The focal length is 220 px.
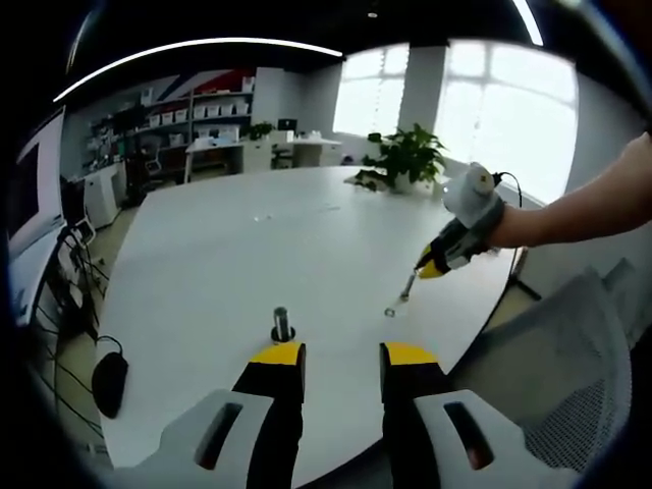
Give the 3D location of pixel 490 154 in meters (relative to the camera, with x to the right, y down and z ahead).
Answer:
(1.820, -1.134, 1.943)

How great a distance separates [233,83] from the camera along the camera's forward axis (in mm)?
3493

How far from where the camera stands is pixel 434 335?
328mm

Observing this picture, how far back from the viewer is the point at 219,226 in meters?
0.543

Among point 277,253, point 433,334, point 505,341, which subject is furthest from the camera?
point 505,341

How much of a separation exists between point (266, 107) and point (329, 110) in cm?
160.9

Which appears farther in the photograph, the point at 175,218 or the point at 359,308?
the point at 175,218

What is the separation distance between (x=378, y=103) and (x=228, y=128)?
3.350 m

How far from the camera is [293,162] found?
381.9cm

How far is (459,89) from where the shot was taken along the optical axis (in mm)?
1900

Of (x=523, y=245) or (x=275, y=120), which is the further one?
(x=275, y=120)

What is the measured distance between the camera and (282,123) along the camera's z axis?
10.444ft

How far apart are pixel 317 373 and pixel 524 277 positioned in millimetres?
2538

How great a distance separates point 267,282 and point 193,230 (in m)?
0.321

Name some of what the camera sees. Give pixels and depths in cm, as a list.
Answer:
- stud (408,286): 38.1 cm

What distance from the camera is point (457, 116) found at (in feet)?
6.871

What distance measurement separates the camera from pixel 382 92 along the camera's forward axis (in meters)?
2.877

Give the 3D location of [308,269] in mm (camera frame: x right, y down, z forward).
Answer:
(-64, 43, 444)
